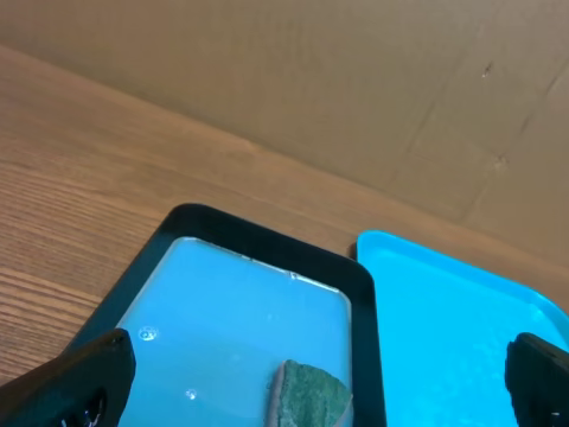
Prompt: What depth does the camera see the surface at (472,257) at (m)? Leave out the unit.
Response: 0.541

Prompt: What depth does the camera see the surface at (43,78) at (m)? Leave out the unit.
Response: 0.533

Prompt: What depth does the camera see the surface at (274,265) at (m)? Leave out the unit.
Response: 0.363

Prompt: What depth does the camera see the surface at (372,345) at (m)? Leave out the unit.
Response: 0.293

